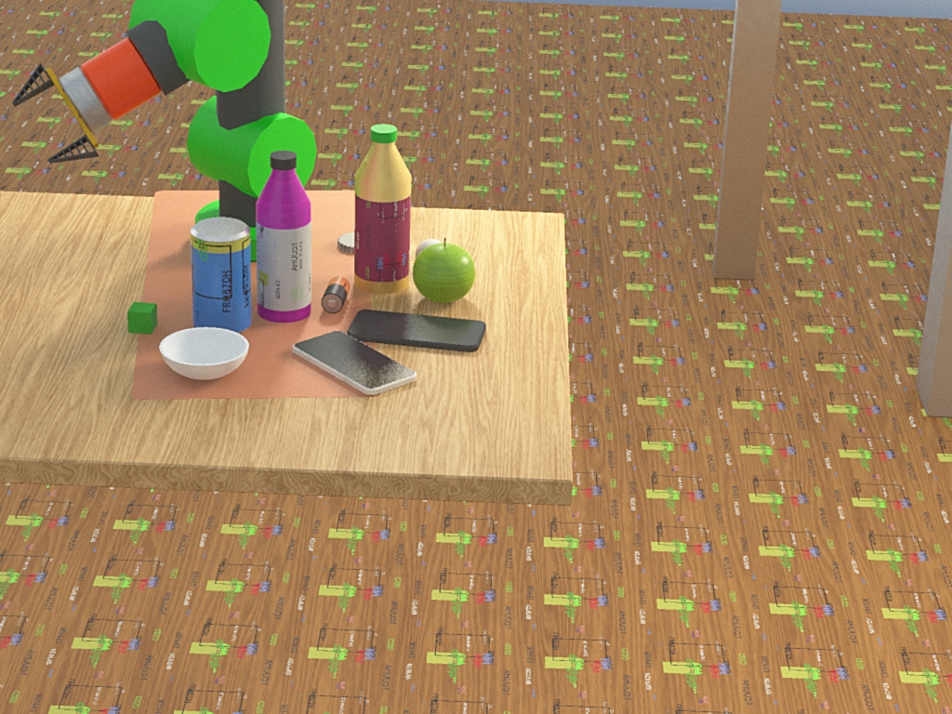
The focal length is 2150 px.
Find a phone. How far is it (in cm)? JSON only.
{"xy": [417, 330], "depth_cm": 243.9}
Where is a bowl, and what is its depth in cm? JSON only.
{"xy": [204, 352], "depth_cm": 237.0}
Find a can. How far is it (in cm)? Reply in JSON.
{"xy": [221, 274], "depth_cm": 238.8}
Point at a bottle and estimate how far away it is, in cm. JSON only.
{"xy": [382, 217], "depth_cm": 250.5}
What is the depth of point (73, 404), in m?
2.263
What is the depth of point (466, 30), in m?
6.702
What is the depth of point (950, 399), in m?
4.375
